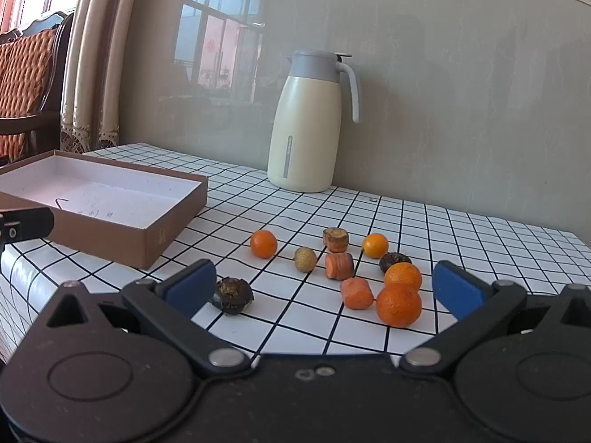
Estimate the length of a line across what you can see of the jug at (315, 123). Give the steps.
Physical span ≈ 27.3 cm
Endpoints: (304, 192), (327, 52)
Span in the image = √((327 − 304)² + (192 − 52)²) = 142 px
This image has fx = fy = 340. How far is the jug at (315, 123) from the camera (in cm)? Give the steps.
Depth = focal length × physical span ÷ span in the image = 340 × 27.3 ÷ 142 = 65.4 cm
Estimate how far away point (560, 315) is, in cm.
6.4
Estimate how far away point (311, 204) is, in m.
0.595
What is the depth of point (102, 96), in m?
0.766
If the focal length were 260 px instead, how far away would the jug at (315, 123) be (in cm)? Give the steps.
Depth = focal length × physical span ÷ span in the image = 260 × 27.3 ÷ 142 = 50.0 cm
